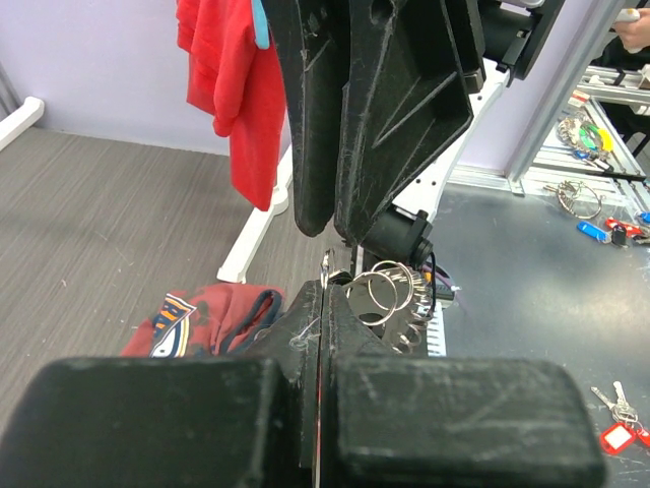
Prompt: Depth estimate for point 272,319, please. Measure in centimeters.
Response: Approximately 50.1 centimeters

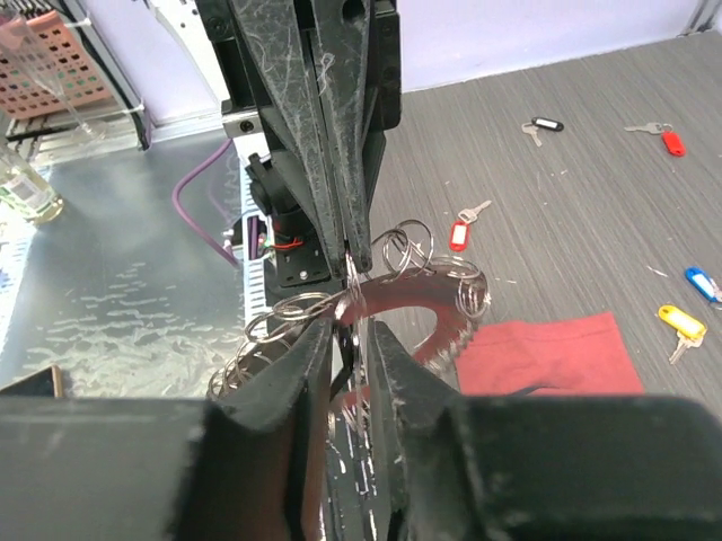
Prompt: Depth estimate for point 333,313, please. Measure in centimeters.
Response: Approximately 14.2 centimeters

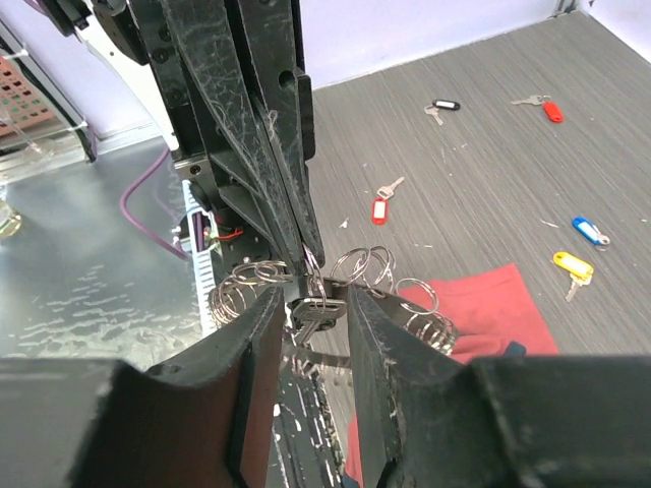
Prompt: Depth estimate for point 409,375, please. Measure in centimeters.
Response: Approximately 6.9 centimeters

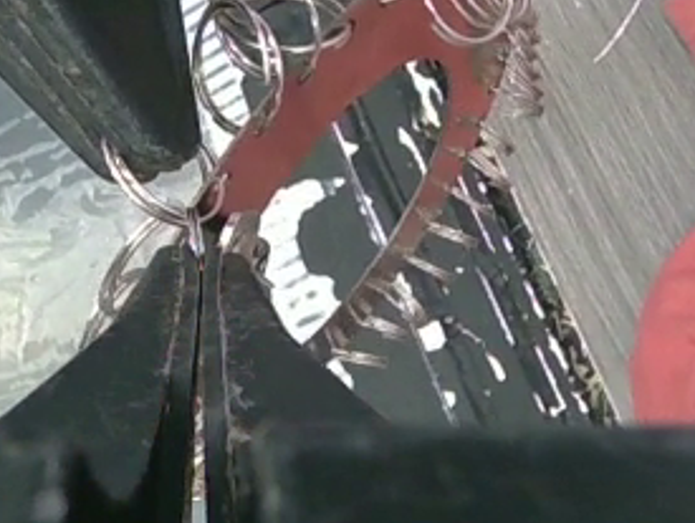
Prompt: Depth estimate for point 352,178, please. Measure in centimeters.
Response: Approximately 52.5 centimeters

